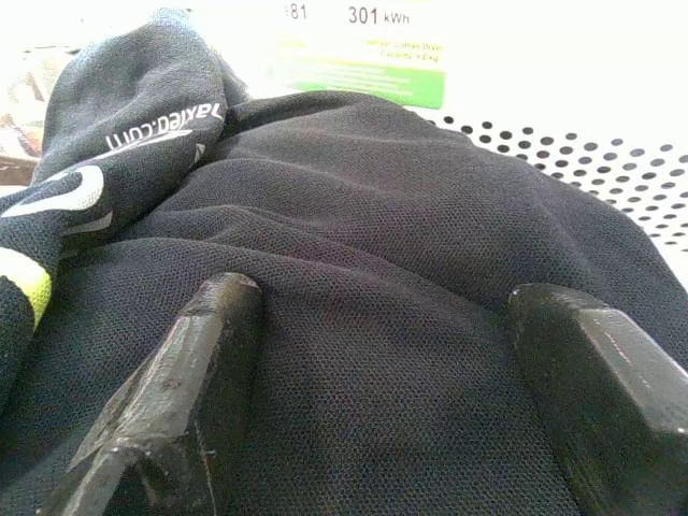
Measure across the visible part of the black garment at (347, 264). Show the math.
Actual span ≈ 14.4 cm
Opposite edges: (42, 263), (665, 266)
Span in pixels = √((665 - 42)² + (266 - 263)²) = 623 px
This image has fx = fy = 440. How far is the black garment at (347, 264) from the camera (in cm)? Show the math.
Depth = focal length × actual span / span in pixels = 440 × 14.4 / 623 = 10.2 cm
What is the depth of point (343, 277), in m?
0.098
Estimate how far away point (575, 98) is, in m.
0.137
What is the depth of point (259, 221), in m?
0.113
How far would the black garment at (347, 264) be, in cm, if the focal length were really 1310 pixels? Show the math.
Depth = focal length × actual span / span in pixels = 1310 × 14.4 / 623 = 30.3 cm
